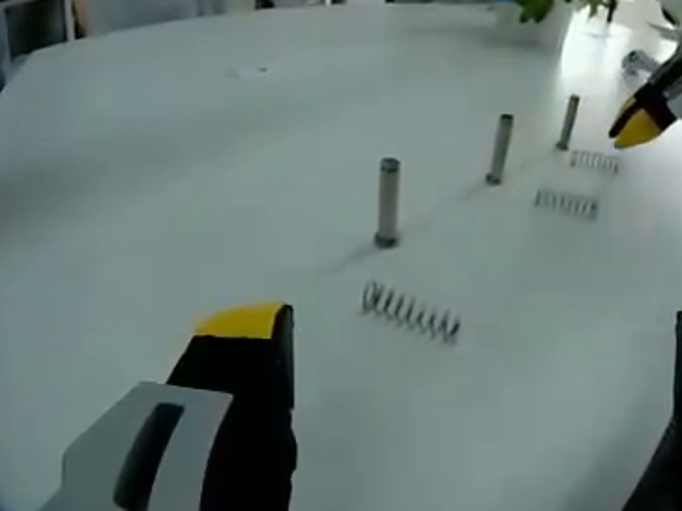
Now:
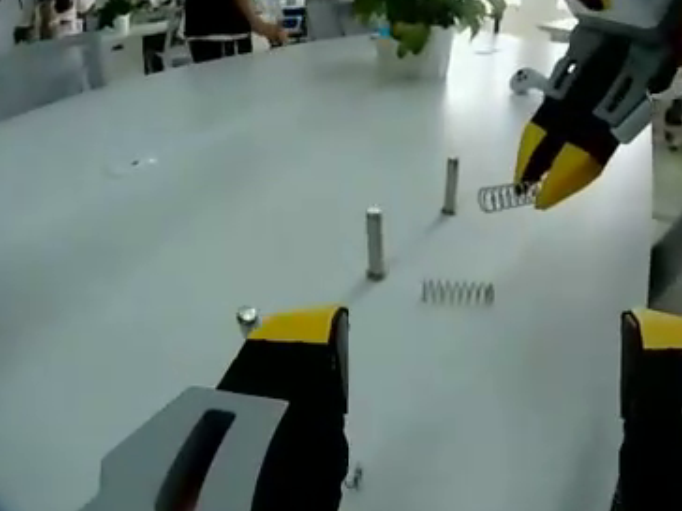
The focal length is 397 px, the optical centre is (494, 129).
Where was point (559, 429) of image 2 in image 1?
[633, 337]
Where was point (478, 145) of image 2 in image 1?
[585, 110]
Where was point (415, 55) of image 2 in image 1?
[536, 22]
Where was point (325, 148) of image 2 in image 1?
[446, 85]
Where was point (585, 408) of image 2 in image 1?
[659, 325]
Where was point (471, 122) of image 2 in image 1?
[582, 88]
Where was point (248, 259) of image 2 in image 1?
[368, 155]
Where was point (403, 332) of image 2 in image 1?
[508, 231]
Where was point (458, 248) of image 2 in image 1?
[563, 178]
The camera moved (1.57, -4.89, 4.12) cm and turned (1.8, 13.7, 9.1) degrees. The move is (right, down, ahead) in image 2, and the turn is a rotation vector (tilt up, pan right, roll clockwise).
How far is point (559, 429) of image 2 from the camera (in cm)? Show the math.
Same point in image 1: (633, 337)
Lens distortion: too large to triangulate
Depth ≈ 17.3 cm
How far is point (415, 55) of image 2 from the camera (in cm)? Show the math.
Same point in image 1: (536, 22)
Lens distortion: small
Corrected for the turn = (536, 22) rotated by (-1.8, -13.7, -9.1) degrees = (424, 37)
Shift in y = 37 − 55 = -18 px
Pixels from centre = 37 − 129 = -92 px
Depth = (focal length × move down − pixels from centre × move ahead) ÷ shift = (397 × (-4.89) − (-92) × 4.12) ÷ (-18) = (-1941.33 − (-379.04)) ÷ (-18) = -1562.29 ÷ (-18) = 86.8 cm
